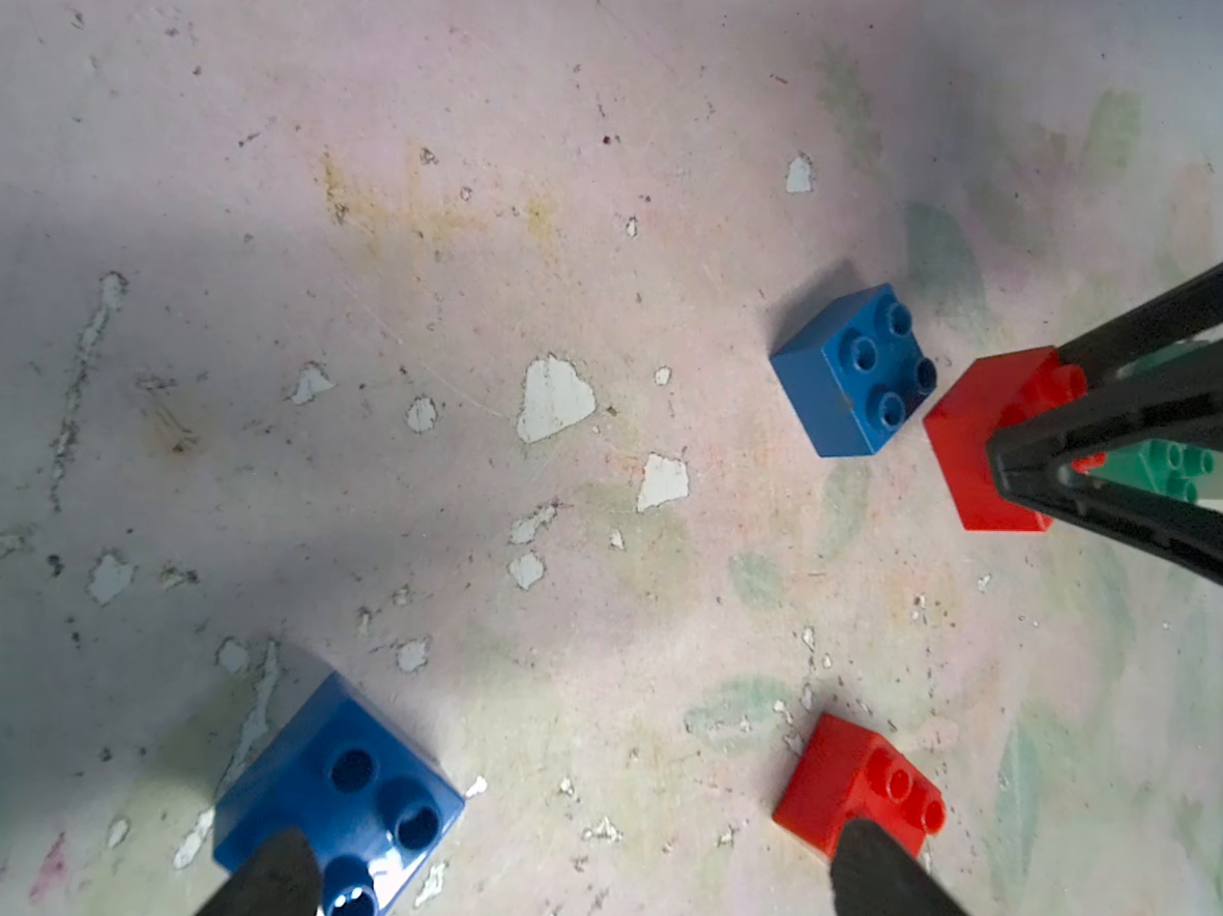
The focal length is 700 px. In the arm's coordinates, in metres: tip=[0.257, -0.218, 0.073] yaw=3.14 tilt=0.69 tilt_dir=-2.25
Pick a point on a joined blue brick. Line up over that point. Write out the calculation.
Joined blue brick: pixel (337, 784)
Spot straight below the gripper: (444, 703)
Error right in the picture ≈ -0.026 m
Error up in the picture ≈ -0.004 m
Picture right, in the arm's axes = (cos(yaw), sin(yaw)) = (cos(3.14), sin(3.14)) = (-1.000, 0.002)
Picture up, in the arm's axes = (-sin(yaw), cos(yaw)) = (-0.002, -1.000)
Move = error right · picture right + error up · picture up = -0.026 · (-1.000, 0.002) + (-0.004) · (-0.002, -1.000) = (0.026, 0.004) m
Goal = tip + move = (0.257, -0.218) + (0.026, 0.004) = (0.283, -0.214) m
Distance to move = √(0.026² + 0.004²) = 0.026 m
Lined up to begin with (within 0.02 m)? 0.026 ≥ 0.02, so no
